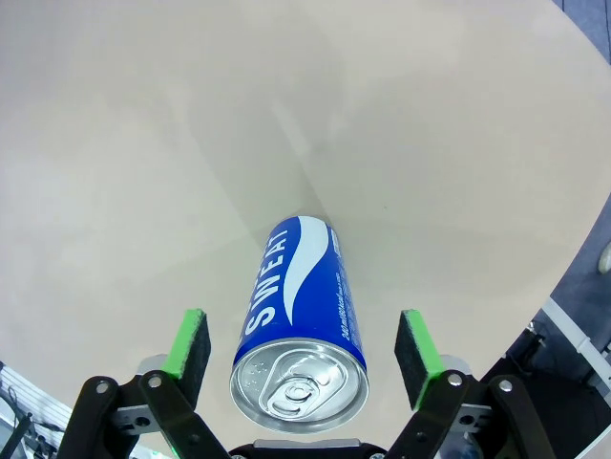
Looking at this photo, what's the depth of point x=392, y=335?

About 27.3 centimetres

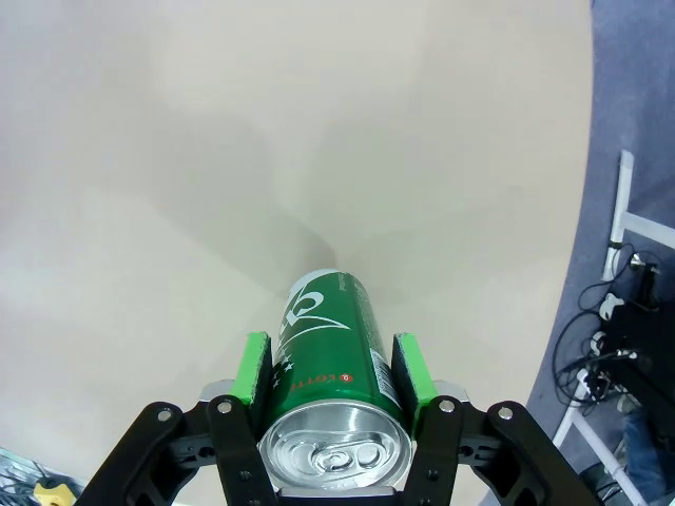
Looking at this photo, what's the depth of point x=467, y=451?

About 9.6 centimetres

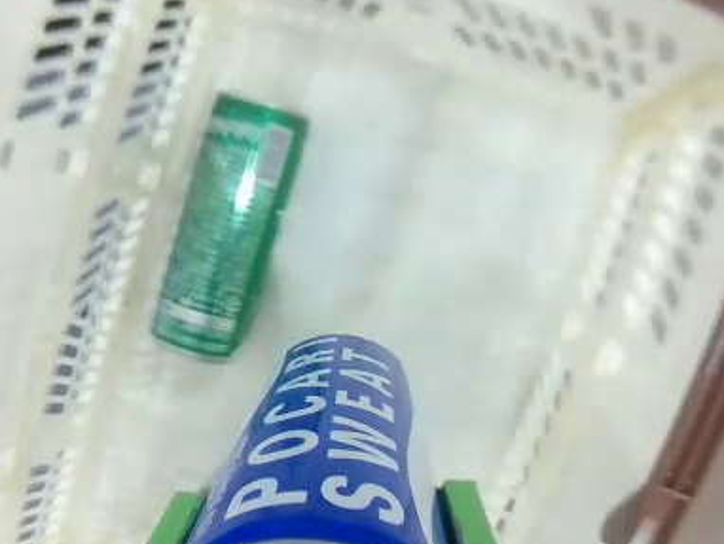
Looking at this photo, what's the depth of point x=442, y=55?

About 32.5 centimetres

